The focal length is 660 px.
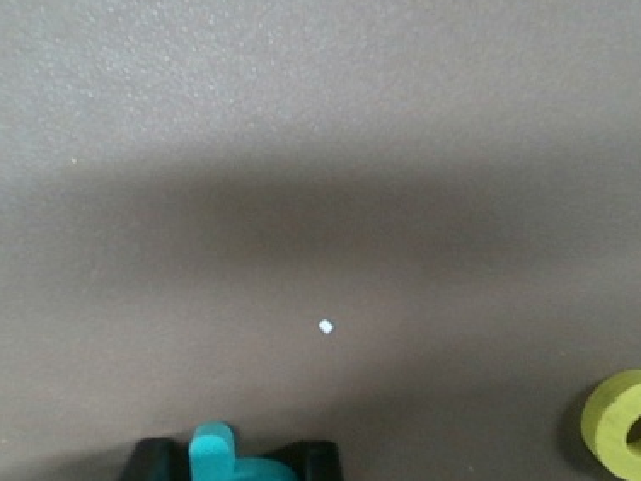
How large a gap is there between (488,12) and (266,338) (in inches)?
3.36

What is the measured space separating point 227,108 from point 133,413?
0.238 feet

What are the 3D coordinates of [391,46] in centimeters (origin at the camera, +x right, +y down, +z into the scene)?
(1.5, -4.1, 14.1)

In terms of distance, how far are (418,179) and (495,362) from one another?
4.6 cm

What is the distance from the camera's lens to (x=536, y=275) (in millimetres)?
152

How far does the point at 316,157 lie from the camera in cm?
14.3

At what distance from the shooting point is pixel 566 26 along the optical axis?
14.3cm

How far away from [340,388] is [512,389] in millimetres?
40

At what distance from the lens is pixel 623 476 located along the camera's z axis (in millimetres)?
155

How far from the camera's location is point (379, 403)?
0.154 metres

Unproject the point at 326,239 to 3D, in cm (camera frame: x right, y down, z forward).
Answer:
(0.1, 0.0, 14.7)

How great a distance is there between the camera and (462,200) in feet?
0.484

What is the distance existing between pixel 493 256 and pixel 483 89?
1.45 inches

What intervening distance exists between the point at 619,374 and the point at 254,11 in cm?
11.6

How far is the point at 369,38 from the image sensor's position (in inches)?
5.52

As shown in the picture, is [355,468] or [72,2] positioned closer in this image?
[72,2]

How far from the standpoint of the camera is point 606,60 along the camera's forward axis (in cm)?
14.5

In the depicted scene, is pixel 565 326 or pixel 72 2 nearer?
pixel 72 2

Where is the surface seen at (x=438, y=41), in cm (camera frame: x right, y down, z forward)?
(2.5, -4.2, 14.1)

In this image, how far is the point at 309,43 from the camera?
0.139 meters
